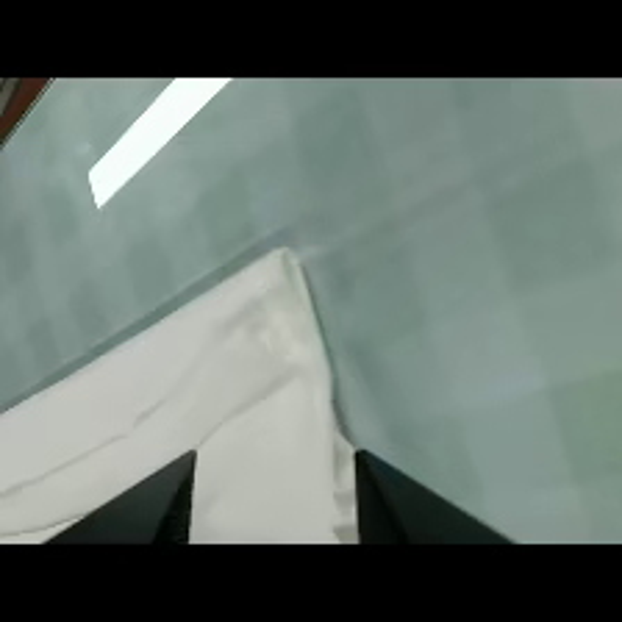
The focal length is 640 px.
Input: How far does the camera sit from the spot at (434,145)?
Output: ~277 millimetres.
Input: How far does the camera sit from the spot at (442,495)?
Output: ~300 millimetres.
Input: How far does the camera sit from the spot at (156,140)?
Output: ~385 millimetres.
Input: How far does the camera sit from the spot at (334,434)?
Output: ~332 millimetres.
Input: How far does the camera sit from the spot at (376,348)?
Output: ~311 millimetres.
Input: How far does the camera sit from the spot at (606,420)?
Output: ~248 millimetres.
